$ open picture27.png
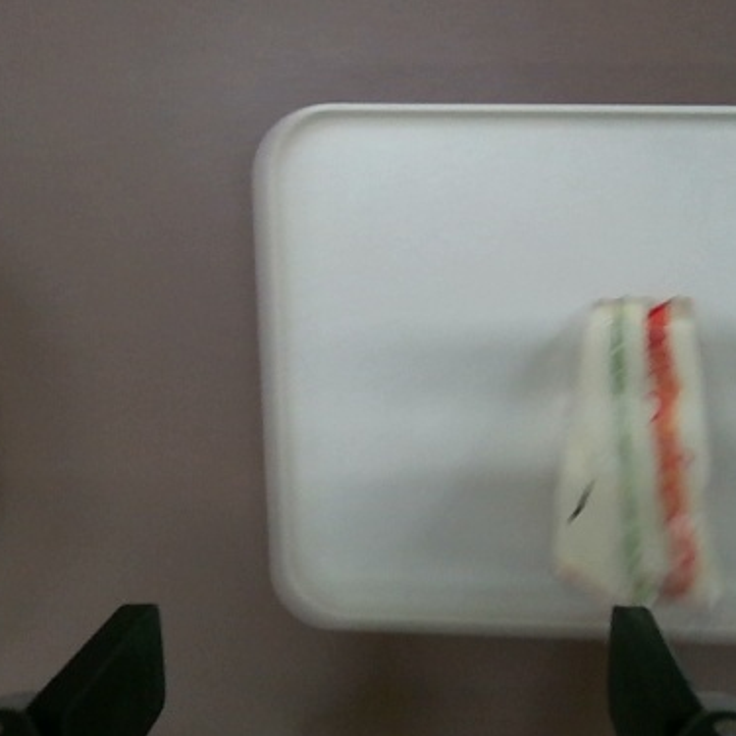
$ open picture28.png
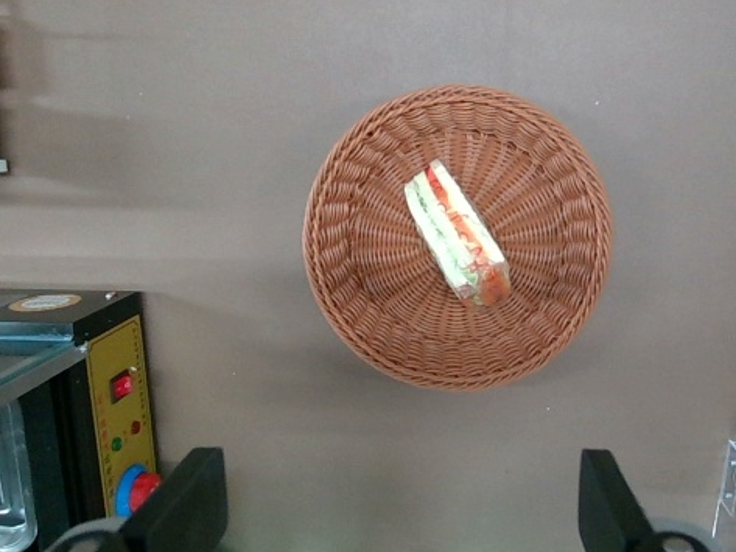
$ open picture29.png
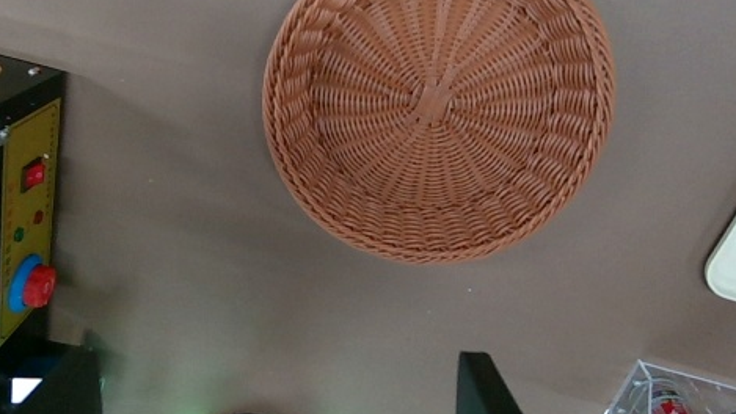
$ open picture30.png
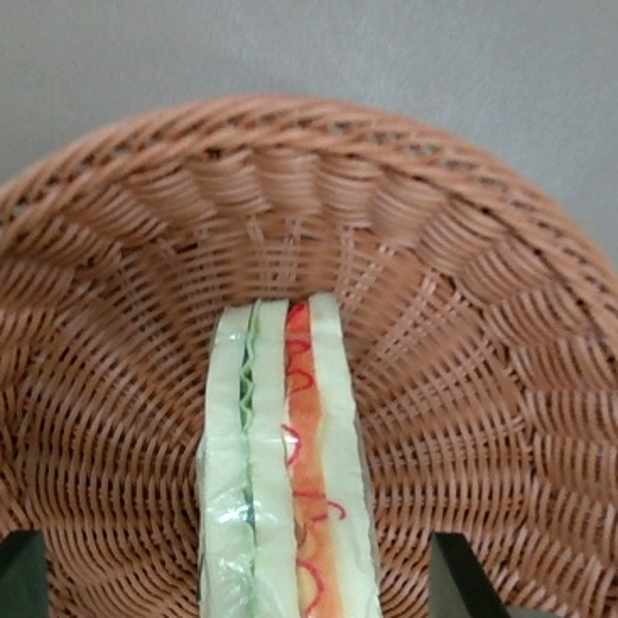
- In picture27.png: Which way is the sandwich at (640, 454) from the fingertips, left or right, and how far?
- Right by 109 millimetres
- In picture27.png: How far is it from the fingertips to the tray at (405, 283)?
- 226 millimetres
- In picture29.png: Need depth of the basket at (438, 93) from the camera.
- 551 millimetres
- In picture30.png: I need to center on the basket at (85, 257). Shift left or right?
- Left
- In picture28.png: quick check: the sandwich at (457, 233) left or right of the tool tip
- Right
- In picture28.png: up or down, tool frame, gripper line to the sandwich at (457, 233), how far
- Up by 18 millimetres
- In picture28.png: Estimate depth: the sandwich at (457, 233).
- 527 millimetres
